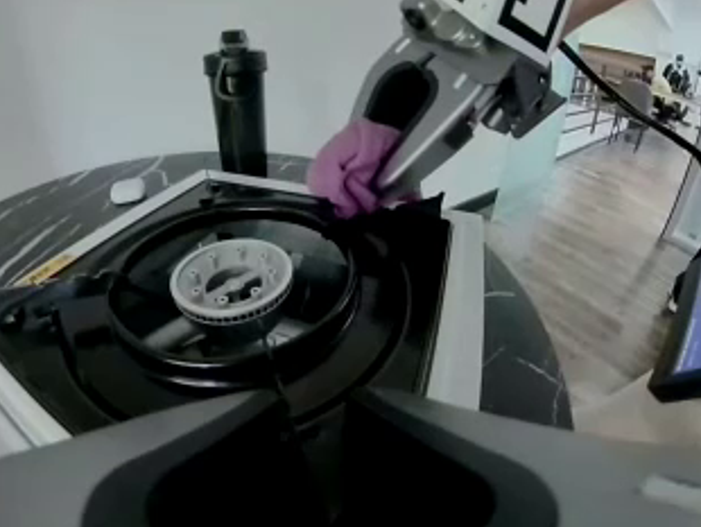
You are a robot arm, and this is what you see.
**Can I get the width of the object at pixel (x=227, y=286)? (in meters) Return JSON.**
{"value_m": 0.067}

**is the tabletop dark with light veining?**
Yes, dark with pale veins

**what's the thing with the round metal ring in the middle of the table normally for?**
Cooking or heating food

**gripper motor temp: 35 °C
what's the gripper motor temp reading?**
The gripper motor is at 35 °C.

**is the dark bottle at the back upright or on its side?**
The bottle is standing upright.

